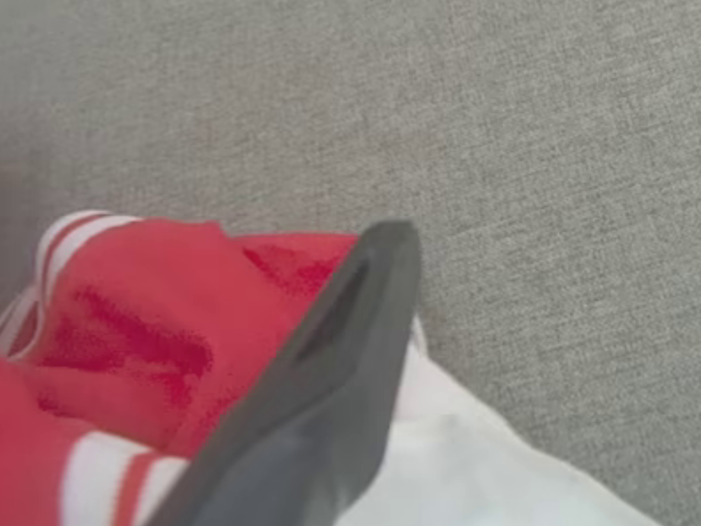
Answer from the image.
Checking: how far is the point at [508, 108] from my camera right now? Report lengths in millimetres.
211
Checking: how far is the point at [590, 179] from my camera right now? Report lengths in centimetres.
19.2
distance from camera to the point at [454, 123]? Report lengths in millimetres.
216
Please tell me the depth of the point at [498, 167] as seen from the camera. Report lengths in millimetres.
205
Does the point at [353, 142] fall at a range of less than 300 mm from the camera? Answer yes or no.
yes
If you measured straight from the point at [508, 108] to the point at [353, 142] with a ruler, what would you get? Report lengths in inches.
1.6
